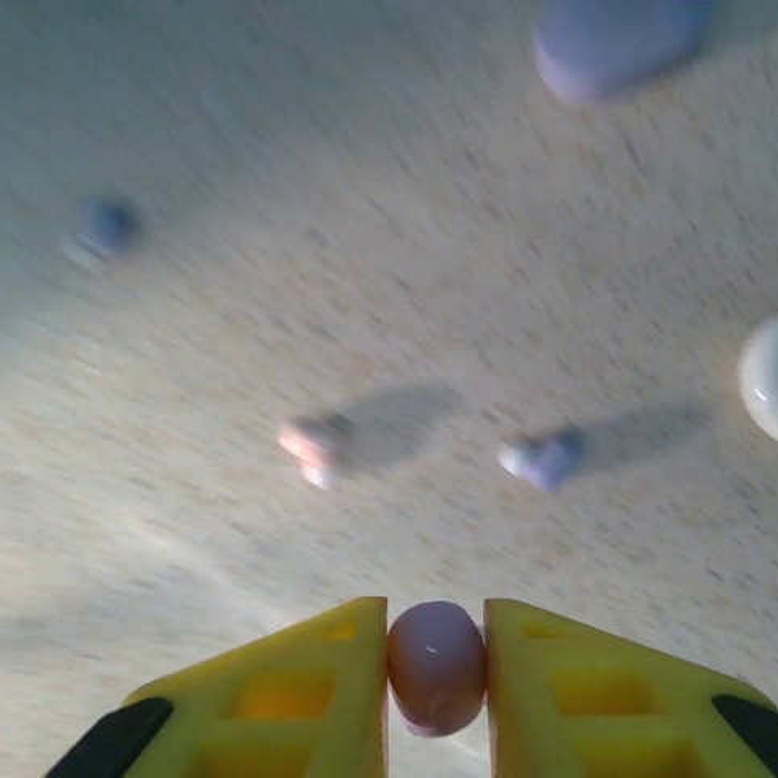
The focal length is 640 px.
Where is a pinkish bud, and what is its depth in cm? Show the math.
Pixel: (438, 657)
Endpoints: (436, 602), (436, 736)
Span in pixels = 736 - 602 = 134 px
Physical span ≈ 1.8 cm
Distance = focal length · physical span / span in pixels = 640 · 1.8 / 134 = 8.6 cm
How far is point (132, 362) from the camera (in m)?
0.255
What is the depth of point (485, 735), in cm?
23.1
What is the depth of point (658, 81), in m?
0.236
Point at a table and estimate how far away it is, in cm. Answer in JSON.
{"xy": [234, 616], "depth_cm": 24.4}
